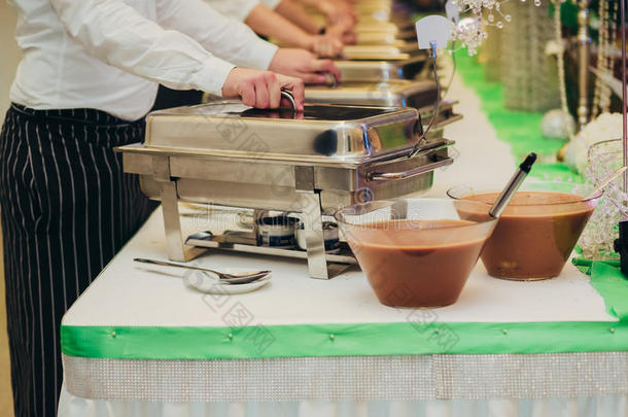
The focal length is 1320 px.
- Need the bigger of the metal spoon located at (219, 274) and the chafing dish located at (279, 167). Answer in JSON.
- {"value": "chafing dish"}
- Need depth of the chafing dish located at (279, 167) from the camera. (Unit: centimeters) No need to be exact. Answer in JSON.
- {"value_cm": 221}
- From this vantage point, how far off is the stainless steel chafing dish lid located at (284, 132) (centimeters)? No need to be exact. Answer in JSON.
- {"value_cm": 221}
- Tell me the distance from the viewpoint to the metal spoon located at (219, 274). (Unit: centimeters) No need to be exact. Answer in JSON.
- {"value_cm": 219}
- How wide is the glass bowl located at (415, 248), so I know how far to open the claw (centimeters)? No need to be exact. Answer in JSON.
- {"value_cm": 20}
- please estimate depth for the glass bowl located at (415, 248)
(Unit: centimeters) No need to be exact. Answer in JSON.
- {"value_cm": 199}
